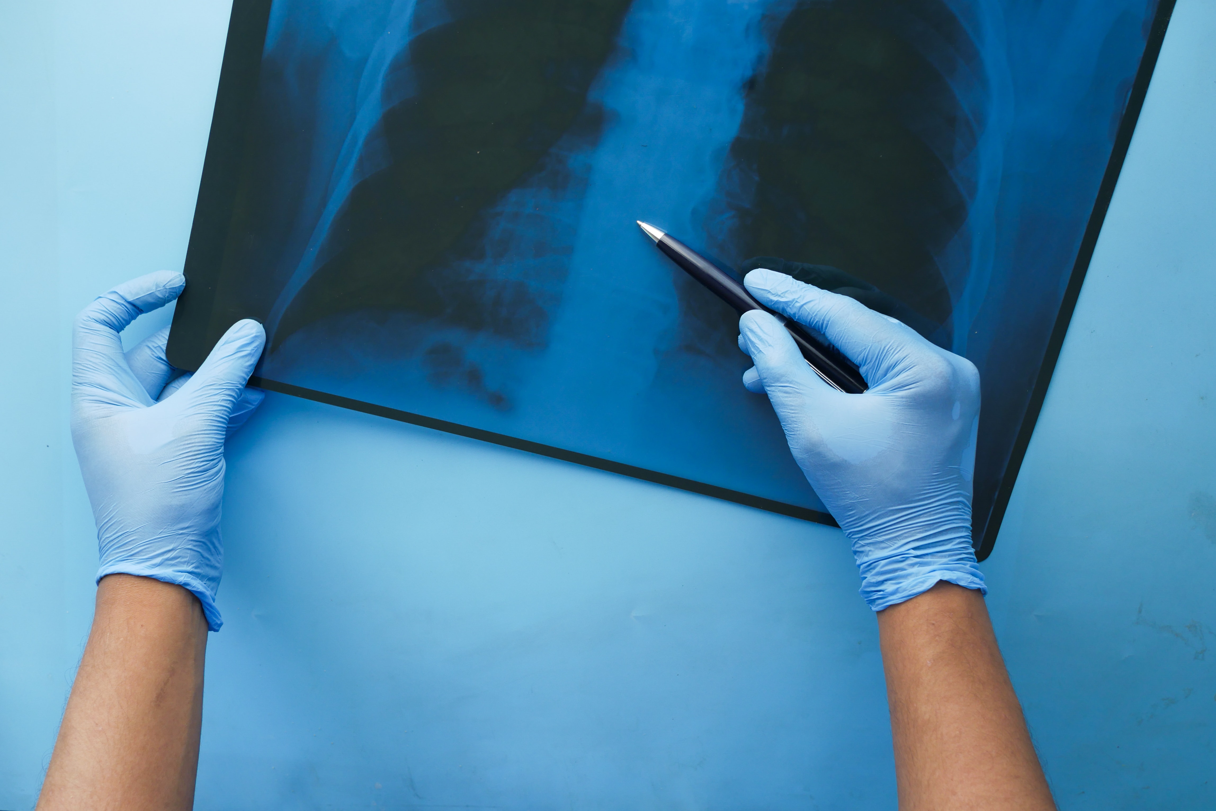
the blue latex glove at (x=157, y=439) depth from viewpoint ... 0.385 m
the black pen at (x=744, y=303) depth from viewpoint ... 0.381 m
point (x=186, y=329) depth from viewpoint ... 0.402 m
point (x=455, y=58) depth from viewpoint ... 0.390 m
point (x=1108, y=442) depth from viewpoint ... 0.416 m
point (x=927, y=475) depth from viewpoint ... 0.373 m
